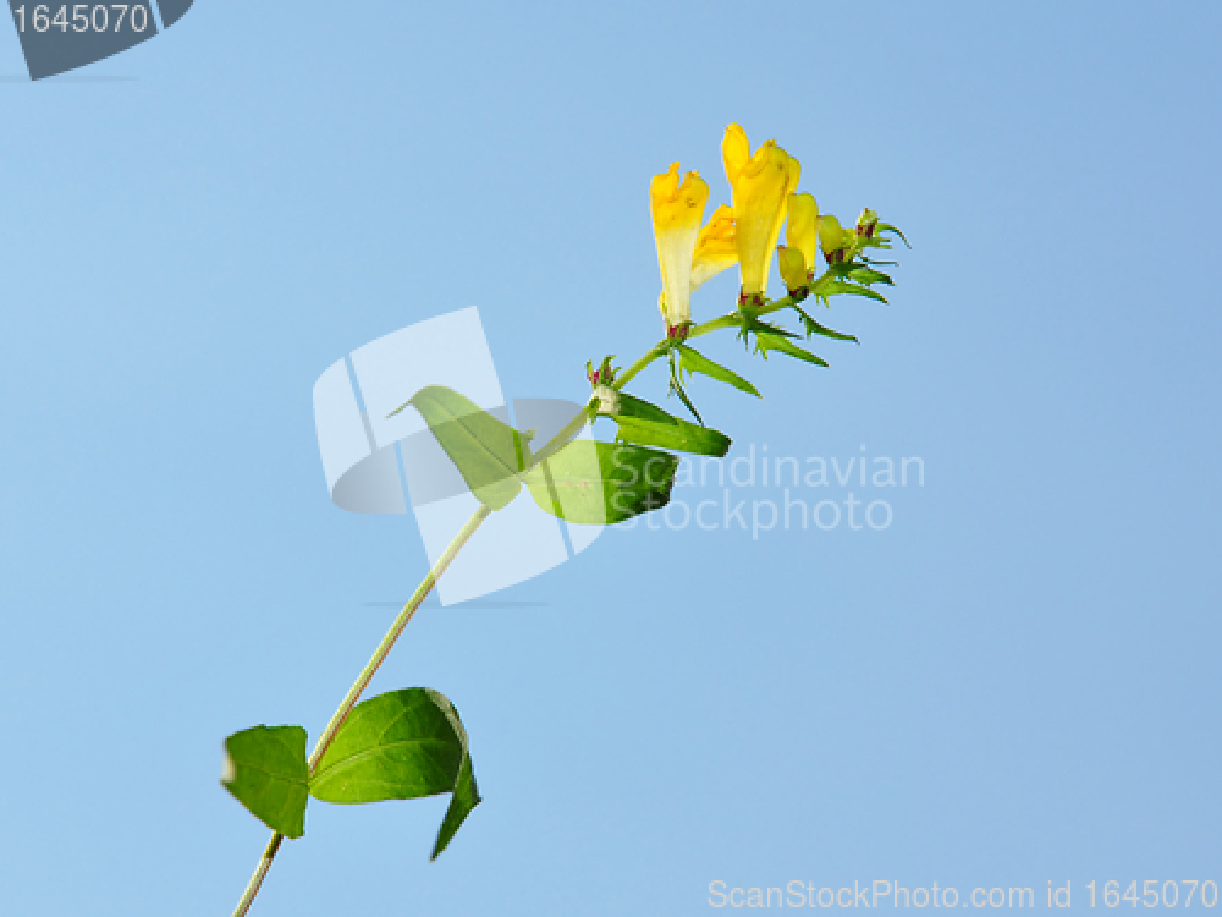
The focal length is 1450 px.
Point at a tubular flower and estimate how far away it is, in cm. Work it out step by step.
Pixel: (756, 201)
Endpoints: (741, 128), (756, 297)
Apparent size = sqrt((756 - 741)**2 + (297 - 128)**2) = 170 px
True size ~ 1.6 cm
Distance from the camera = focal length * true size / apparent size = 1450 * 1.6 / 170 = 13.6 cm
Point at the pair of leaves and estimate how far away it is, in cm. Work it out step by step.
Pixel: (358, 764)
Endpoints: (223, 778), (468, 751)
Apparent size = sqrt((468 - 223)**2 + (778 - 751)**2) = 246 px
True size ~ 2.4 cm
Distance from the camera = focal length * true size / apparent size = 1450 * 2.4 / 246 = 14.1 cm
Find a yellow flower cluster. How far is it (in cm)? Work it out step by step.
Pixel: (734, 226)
Endpoints: (663, 277), (800, 172)
Apparent size = sqrt((800 - 663)**2 + (277 - 172)**2) = 173 px
True size ~ 1.7 cm
Distance from the camera = focal length * true size / apparent size = 1450 * 1.7 / 173 = 14.2 cm
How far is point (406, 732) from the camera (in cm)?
14.1
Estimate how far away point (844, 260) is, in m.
0.138
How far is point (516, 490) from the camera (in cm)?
13.7
